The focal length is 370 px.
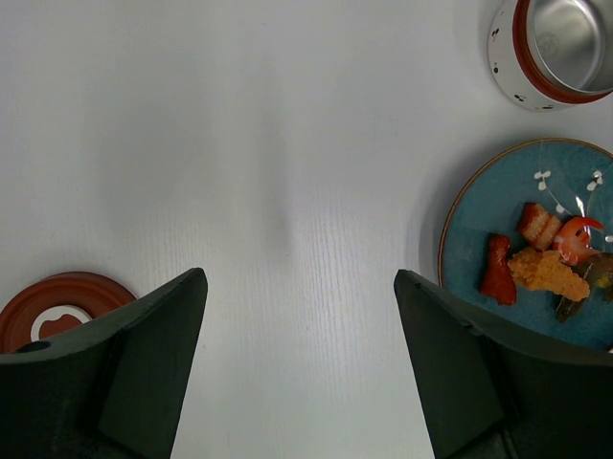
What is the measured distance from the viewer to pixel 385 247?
0.337 meters

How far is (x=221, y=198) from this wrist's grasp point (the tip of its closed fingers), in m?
0.188

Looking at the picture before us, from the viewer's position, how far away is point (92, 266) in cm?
30.8

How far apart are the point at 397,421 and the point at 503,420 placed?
31.8 cm

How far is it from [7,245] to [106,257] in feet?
0.254

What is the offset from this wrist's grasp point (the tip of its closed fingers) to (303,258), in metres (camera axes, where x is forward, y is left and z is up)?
(0.179, 0.002, -0.003)

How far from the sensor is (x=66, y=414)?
6.3cm

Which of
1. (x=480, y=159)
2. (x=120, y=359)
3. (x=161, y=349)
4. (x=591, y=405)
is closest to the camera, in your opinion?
(x=591, y=405)

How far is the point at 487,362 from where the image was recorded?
0.078 metres

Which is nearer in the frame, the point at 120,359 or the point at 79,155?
the point at 120,359

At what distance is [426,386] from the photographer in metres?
0.116

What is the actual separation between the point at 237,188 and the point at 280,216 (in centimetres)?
4.3

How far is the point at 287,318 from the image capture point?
1.086ft

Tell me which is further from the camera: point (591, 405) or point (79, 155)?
point (79, 155)

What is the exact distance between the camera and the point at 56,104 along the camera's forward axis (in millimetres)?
296

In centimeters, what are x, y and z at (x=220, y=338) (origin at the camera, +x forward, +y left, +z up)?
(32.5, 7.6, -9.3)

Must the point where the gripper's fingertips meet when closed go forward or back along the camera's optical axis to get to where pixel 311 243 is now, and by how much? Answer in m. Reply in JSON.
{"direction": "forward", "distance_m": 0.179}

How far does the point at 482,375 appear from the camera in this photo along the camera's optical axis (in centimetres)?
8.0

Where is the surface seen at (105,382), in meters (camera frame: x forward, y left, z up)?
(0.075, 0.041, -0.030)

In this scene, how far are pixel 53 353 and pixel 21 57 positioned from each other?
0.326 metres

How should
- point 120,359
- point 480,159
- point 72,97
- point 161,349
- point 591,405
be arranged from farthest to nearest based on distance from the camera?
1. point 480,159
2. point 72,97
3. point 161,349
4. point 120,359
5. point 591,405

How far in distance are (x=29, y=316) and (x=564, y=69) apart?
50.7cm

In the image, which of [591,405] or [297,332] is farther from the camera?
[297,332]

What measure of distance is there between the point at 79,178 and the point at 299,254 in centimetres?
19.2

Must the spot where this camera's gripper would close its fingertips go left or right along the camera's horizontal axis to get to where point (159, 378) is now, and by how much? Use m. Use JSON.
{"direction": "left", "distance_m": 0.039}

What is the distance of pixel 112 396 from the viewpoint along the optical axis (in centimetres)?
7.7

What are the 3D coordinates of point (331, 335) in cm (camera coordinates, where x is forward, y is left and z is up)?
(33.7, -2.2, -9.2)
